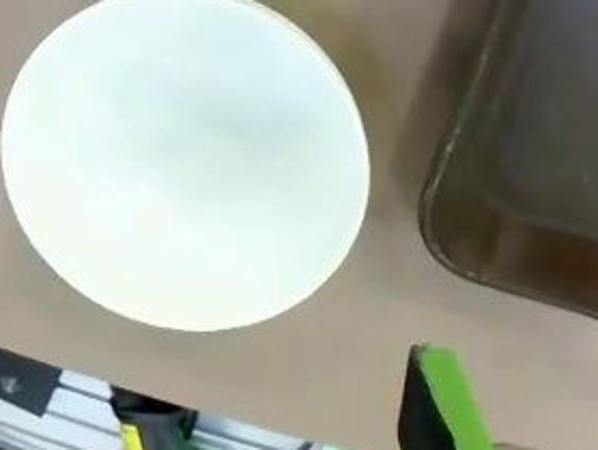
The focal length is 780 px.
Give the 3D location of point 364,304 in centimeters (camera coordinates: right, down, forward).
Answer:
(2.7, 3.2, 31.1)

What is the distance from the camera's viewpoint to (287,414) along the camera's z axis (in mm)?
341

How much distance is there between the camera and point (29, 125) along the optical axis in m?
0.224

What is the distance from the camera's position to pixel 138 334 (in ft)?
1.061

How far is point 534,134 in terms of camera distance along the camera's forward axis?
26.9 cm

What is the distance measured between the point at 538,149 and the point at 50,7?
0.180m

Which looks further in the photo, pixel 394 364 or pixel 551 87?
pixel 394 364

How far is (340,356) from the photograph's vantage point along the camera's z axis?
1.063ft

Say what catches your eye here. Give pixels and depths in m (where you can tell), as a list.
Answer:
- tray (491,102)
- white bowl (188,156): 0.236 m

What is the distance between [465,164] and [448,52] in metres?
0.039

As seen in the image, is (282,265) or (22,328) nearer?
(282,265)

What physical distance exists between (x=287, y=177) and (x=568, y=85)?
106 mm

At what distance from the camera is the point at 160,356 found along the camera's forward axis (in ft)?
1.078

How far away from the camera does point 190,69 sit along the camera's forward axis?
220mm

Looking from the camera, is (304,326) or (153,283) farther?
(304,326)

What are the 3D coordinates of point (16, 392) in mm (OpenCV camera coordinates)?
(-198, 123, 525)

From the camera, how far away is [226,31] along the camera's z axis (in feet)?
0.691

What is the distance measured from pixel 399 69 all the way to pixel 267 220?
0.233 feet
